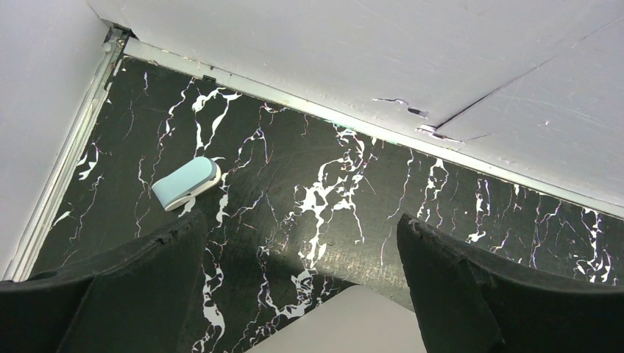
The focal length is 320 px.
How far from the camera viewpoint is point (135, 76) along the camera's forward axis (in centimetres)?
34.0

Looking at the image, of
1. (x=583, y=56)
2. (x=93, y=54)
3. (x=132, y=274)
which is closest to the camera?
(x=132, y=274)

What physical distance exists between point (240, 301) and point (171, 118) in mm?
205

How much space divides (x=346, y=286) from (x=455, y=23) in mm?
259

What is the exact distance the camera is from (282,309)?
1.066 feet

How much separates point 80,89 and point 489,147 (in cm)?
47.3

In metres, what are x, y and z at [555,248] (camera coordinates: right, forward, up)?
(0.303, 0.381, -0.083)

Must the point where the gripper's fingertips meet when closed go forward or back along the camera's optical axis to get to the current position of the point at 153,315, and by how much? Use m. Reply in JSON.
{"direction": "back", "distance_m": 0.058}

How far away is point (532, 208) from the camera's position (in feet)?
1.261

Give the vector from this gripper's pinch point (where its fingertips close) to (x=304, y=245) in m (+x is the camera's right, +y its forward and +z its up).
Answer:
(0.000, 0.189, -0.053)

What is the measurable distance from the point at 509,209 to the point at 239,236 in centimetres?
31.9

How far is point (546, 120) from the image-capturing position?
0.970 feet

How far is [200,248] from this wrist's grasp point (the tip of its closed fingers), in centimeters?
4.7

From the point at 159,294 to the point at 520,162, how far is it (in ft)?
1.374

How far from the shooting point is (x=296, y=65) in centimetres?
32.1

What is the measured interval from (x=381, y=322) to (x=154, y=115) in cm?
32.8

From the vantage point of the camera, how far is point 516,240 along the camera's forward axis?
0.375 meters

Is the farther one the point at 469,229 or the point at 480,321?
the point at 469,229

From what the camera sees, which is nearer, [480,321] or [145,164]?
[480,321]

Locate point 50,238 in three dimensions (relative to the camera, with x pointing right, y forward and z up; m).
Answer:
(-0.247, 0.303, -0.057)

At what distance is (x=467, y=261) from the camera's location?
91mm

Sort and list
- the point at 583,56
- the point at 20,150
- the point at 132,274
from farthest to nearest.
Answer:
the point at 20,150
the point at 583,56
the point at 132,274

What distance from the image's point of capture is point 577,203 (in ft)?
1.299

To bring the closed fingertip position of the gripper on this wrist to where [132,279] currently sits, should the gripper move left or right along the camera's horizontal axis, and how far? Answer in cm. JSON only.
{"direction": "left", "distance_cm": 4.1}

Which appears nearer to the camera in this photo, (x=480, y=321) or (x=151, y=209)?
(x=480, y=321)

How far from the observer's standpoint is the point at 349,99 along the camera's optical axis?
353mm

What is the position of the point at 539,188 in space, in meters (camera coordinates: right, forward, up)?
(0.290, 0.391, -0.011)
